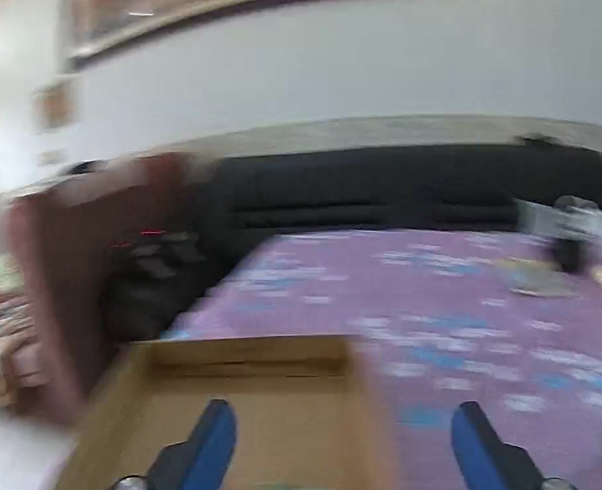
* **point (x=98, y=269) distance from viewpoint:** 50.3 in
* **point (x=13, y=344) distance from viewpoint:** 49.8 in
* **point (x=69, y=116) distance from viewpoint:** 80.4 in
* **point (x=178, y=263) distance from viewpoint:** 57.5 in
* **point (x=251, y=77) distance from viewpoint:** 69.5 in
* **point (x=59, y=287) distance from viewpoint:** 44.4 in
